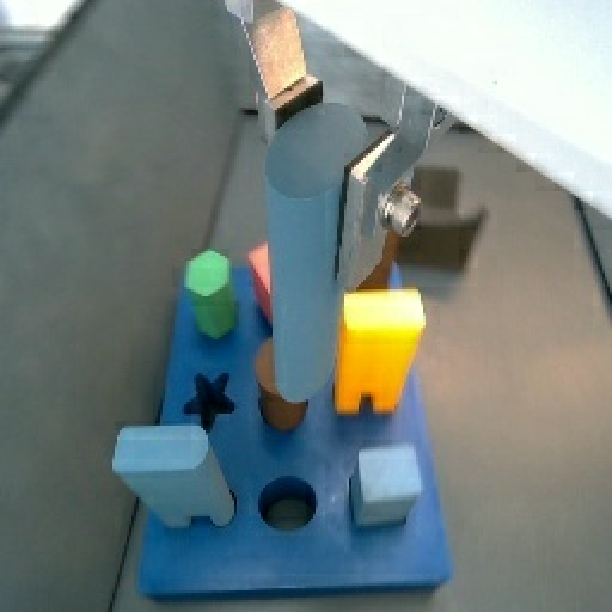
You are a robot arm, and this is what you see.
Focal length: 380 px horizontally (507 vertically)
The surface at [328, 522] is 49 millimetres above the tabletop.
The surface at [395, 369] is 105 millimetres above the tabletop.
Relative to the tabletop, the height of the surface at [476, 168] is 0 millimetres.
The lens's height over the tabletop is 353 millimetres.
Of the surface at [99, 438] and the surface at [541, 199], the surface at [99, 438] is higher.
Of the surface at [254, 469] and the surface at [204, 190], the surface at [254, 469] is higher.
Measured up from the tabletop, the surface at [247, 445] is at 48 millimetres.
